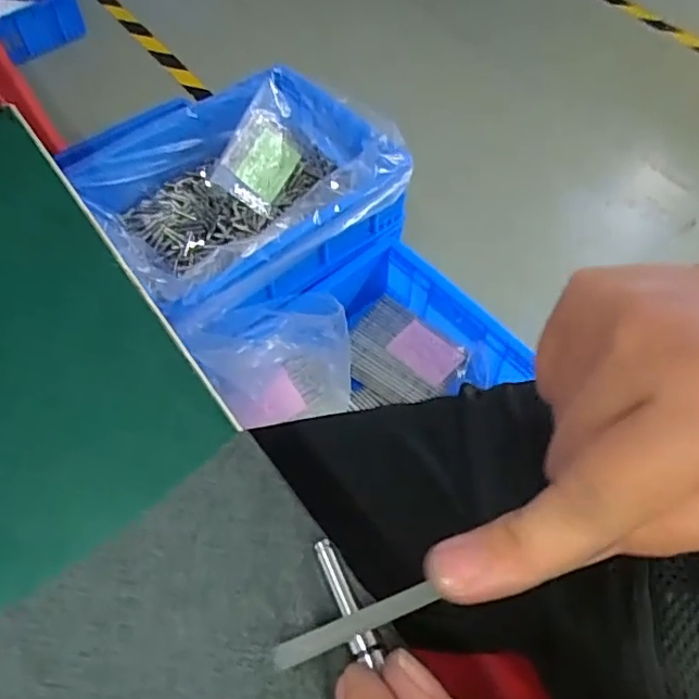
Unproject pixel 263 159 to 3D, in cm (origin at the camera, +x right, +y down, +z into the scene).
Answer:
(-11.8, -26.0, 86.2)

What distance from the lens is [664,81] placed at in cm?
152.5

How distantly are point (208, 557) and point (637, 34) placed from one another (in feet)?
5.567

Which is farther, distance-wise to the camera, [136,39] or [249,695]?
[136,39]

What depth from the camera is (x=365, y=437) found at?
0.443 metres

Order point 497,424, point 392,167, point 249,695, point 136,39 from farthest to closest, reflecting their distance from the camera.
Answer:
point 136,39 → point 392,167 → point 497,424 → point 249,695

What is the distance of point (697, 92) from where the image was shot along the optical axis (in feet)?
5.005

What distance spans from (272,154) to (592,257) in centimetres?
73.4

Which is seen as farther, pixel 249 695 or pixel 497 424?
pixel 497 424

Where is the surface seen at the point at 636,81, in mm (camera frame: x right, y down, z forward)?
(702, -655, 1543)

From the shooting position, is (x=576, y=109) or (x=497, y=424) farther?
(x=576, y=109)

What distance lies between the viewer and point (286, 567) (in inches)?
6.10

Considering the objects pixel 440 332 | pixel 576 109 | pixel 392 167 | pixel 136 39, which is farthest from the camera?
pixel 576 109

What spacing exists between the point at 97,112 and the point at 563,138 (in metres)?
1.207

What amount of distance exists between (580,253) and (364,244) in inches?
23.86

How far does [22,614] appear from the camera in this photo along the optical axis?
0.150m

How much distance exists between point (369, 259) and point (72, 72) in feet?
2.750

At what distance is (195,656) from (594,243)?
1.282 metres

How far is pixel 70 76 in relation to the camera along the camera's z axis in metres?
1.282

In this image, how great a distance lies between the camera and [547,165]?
71.84 inches

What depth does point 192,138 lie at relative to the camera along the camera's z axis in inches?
34.24

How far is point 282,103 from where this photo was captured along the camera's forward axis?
35.43 inches

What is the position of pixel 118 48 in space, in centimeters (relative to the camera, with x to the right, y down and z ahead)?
(-48.6, -63.5, 133.0)
